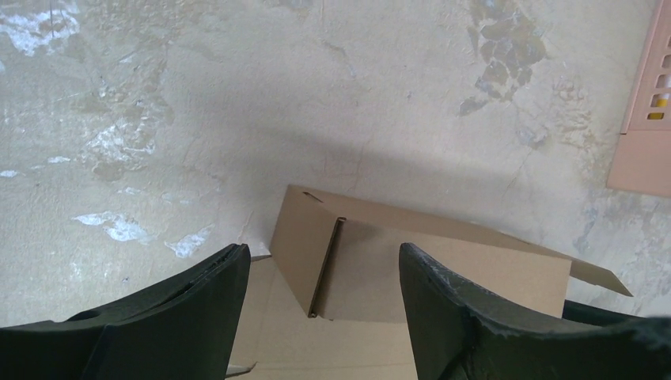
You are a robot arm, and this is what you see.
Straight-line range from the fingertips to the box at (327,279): 1.6cm.
